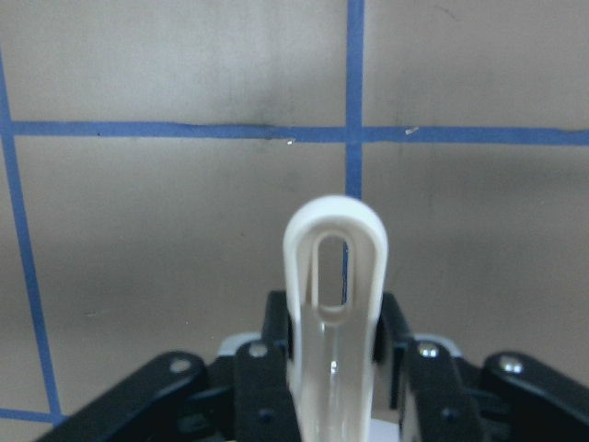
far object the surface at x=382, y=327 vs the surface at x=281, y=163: surface at x=281, y=163
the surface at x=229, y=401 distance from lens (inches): 4
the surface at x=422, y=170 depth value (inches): 10
